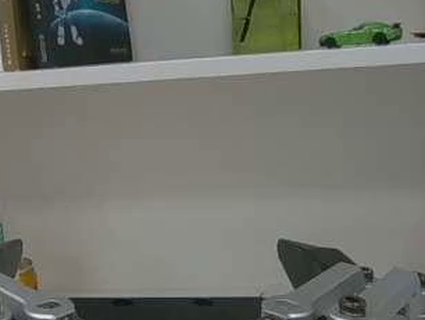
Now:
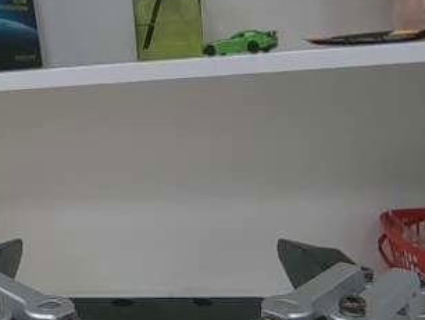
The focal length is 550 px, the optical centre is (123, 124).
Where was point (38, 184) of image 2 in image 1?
[122, 179]
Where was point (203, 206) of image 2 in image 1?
[293, 202]
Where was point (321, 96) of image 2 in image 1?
[417, 91]
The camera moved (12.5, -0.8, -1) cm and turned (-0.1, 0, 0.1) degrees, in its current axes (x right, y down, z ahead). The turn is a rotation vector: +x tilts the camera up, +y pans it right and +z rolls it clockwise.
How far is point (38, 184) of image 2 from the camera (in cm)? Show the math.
Same point in image 1: (122, 179)
Lens distortion: small
With the camera's turn undone = (122, 179) rotated by (0.1, 0, -0.1) degrees = (122, 178)
Parallax in x = 122 - 38 = 84 px
Pixels from centre = 122 - 123 = -1 px
Depth = (focal length * move right - pixels from centre * move ahead) / parallax = (550 * 12.5 - (-1) * (-1)) / 84 = (6875 - 1) / 84 = 6874 / 84 = 81.8 cm
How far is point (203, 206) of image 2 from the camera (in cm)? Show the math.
Same point in image 1: (293, 202)
Lens distortion: small
With the camera's turn undone = (293, 202) rotated by (0.1, 0, -0.1) degrees = (293, 201)
Parallax in x = 293 - 203 = 90 px
Pixels from centre = 293 - 123 = 170 px
Depth = (focal length * move right - pixels from centre * move ahead) / parallax = (550 * 12.5 - 170 * (-1)) / 90 = (6875 - (-170)) / 90 = 7045 / 90 = 78.3 cm
